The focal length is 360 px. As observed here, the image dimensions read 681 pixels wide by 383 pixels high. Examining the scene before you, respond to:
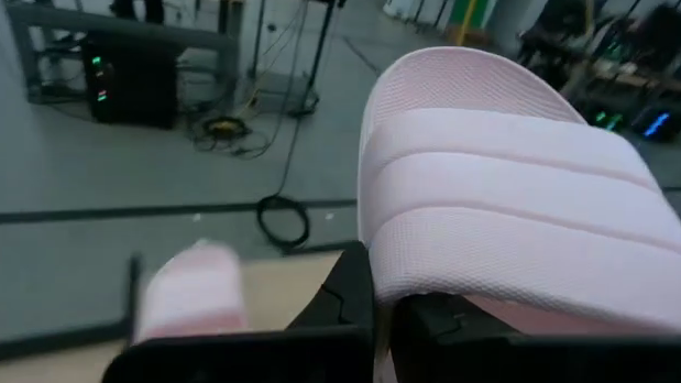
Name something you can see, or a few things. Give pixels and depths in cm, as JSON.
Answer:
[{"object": "placed pink slide", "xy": [189, 291], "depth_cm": 32.9}]

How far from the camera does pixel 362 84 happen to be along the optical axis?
389.4 cm

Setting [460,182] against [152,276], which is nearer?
[460,182]

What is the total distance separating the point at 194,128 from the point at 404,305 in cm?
261.6

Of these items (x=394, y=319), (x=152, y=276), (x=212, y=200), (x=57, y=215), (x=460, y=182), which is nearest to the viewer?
(x=394, y=319)

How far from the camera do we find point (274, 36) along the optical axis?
296.3cm

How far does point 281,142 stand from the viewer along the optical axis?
2590mm

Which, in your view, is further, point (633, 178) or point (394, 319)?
point (633, 178)

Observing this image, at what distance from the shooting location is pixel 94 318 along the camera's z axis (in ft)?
4.341

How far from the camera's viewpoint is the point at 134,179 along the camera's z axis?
6.301 feet

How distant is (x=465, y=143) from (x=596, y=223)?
4.4 centimetres

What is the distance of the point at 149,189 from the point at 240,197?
472 mm

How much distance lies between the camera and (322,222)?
6.747 feet

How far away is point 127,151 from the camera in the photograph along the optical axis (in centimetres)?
208.4

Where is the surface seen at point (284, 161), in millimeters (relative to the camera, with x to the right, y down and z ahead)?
(-379, -204, 2421)

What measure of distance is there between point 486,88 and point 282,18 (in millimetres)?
3165

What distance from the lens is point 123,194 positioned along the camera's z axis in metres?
1.824

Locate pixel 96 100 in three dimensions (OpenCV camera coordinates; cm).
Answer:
(-149.2, -55.4, 217.5)
